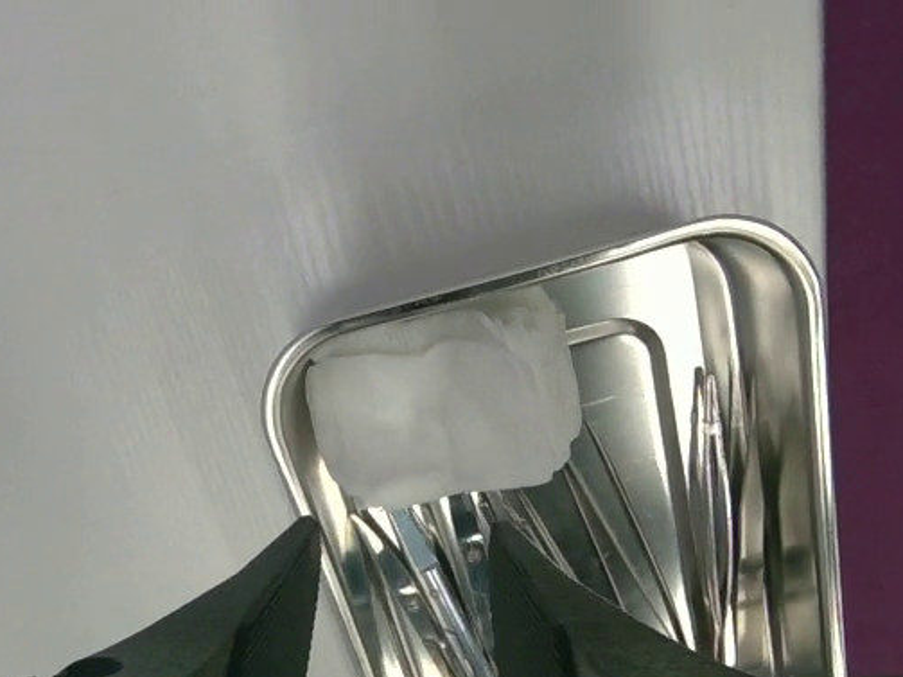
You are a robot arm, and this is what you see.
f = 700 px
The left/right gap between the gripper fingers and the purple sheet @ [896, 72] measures 14.7 centimeters to the right.
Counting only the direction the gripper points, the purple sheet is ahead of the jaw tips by 13.7 centimeters.
